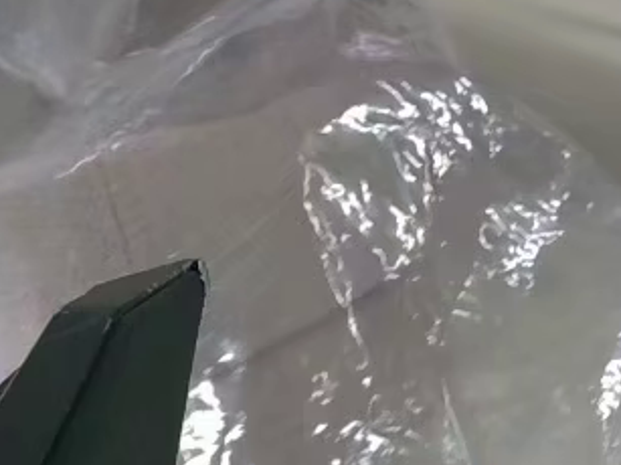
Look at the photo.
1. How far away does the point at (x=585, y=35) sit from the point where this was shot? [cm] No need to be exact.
Approximately 26 cm.
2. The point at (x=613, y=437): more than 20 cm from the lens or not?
no
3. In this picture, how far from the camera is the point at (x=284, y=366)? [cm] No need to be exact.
It's 17 cm away.
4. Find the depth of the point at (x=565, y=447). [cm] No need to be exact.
I'd say 17 cm.
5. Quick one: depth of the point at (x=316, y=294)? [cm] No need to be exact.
The point at (x=316, y=294) sits about 18 cm away.
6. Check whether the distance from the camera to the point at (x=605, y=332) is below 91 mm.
no
